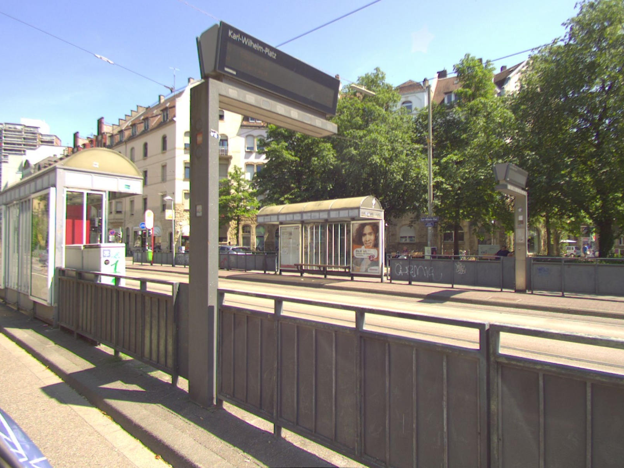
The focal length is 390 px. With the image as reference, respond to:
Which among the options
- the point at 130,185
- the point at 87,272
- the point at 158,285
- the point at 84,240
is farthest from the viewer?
the point at 158,285

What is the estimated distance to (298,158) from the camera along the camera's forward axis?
30.6 meters

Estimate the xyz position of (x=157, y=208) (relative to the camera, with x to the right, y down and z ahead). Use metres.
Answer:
(-18.45, -3.02, 46.69)

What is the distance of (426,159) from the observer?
84.2 ft

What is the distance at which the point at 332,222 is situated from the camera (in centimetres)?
1500

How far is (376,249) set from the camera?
530 inches

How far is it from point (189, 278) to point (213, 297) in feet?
24.2

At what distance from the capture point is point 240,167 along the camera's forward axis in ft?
150

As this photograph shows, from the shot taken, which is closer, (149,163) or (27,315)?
(27,315)

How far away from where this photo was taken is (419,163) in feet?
75.1

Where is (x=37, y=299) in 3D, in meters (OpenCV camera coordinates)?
(-4.64, 1.07, 6.62)

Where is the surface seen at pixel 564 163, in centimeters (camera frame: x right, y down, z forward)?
(1065, -291, 1635)

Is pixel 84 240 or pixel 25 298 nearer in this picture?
pixel 84 240

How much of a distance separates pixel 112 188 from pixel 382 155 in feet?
58.1

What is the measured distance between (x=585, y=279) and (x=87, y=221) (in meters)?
11.0

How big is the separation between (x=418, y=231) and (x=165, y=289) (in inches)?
1336

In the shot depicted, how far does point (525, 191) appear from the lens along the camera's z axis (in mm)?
10226

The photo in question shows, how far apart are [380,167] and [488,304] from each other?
15464mm

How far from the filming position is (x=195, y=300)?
10.3 meters

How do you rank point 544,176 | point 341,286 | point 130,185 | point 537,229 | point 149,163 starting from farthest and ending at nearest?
point 149,163
point 537,229
point 544,176
point 341,286
point 130,185

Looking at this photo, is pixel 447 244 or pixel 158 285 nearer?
pixel 158 285

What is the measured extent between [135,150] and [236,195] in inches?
776

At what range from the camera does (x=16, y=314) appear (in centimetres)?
771
